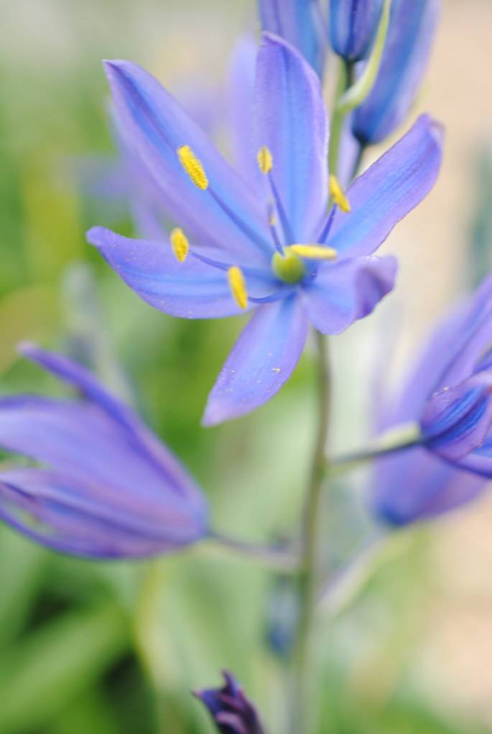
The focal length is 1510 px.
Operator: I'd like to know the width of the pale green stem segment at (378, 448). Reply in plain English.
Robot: The pale green stem segment at (378, 448) is roughly 0.2 centimetres across.
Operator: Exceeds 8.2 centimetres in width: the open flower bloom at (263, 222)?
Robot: No
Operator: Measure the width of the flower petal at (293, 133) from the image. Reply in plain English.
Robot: The estimated width of the flower petal at (293, 133) is 0.9 centimetres.
